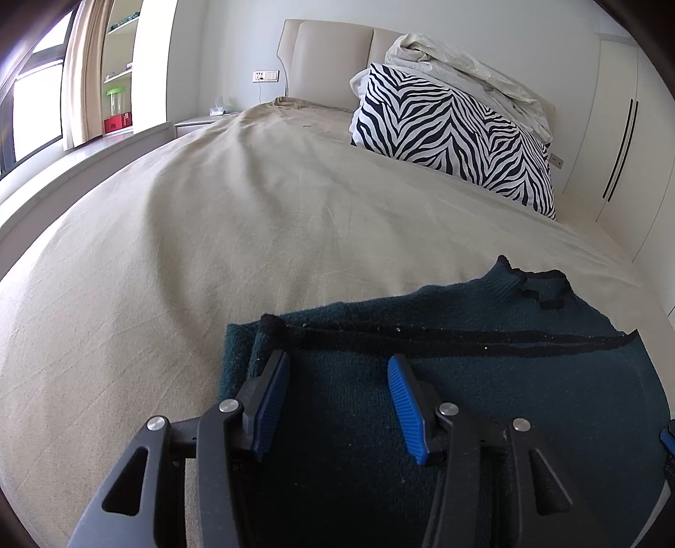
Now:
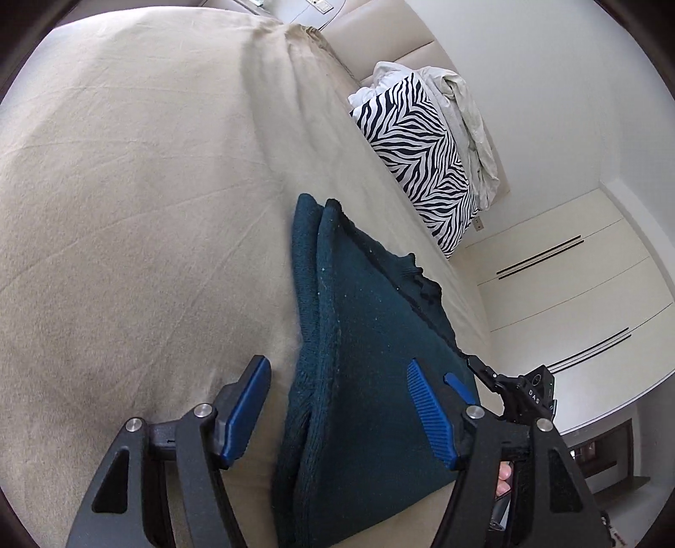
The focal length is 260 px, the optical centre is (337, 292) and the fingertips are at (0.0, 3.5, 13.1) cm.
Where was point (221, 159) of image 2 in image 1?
[112, 341]
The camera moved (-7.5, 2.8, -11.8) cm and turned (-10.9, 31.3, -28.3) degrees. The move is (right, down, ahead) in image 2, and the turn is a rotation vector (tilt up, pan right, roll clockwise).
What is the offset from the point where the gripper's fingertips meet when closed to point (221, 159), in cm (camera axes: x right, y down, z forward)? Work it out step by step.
In image 1: (112, 341)
Lens distortion: too large to triangulate
Depth: about 13.8 cm
Right of the camera: about -7.4 cm
Down from the camera: about -8.5 cm
Offset = (right, down, depth) - fingertips = (-7.4, -8.5, 13.8) - (0.0, 3.5, 13.1) = (-7.4, -12.0, 0.7) cm
Would closing now pinch that exact spot? no
